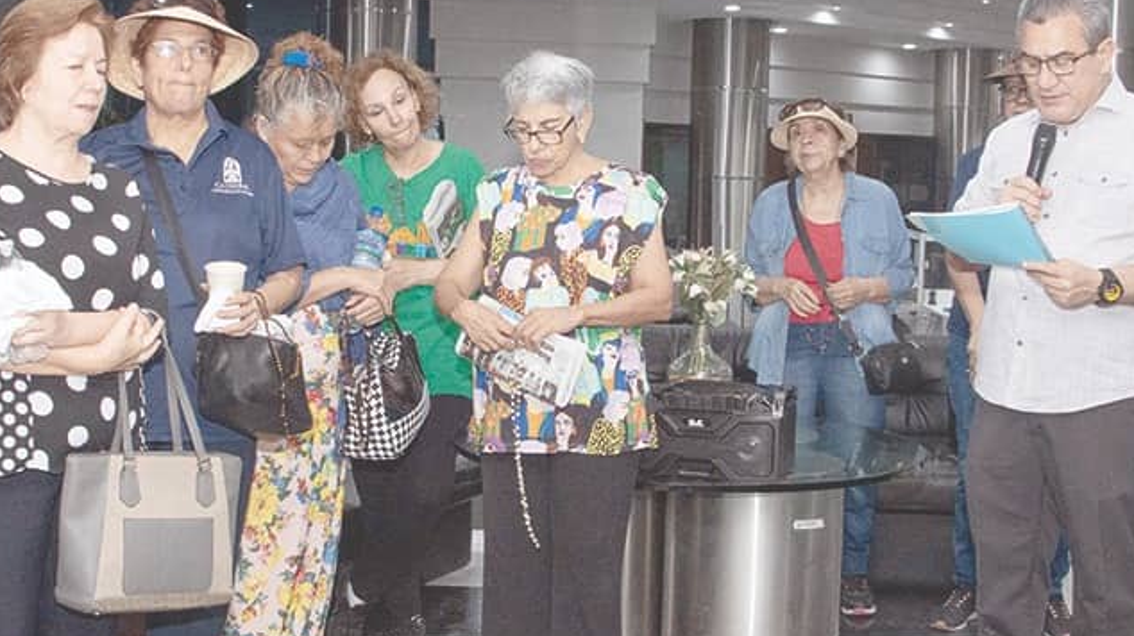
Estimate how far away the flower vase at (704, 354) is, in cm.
469.9
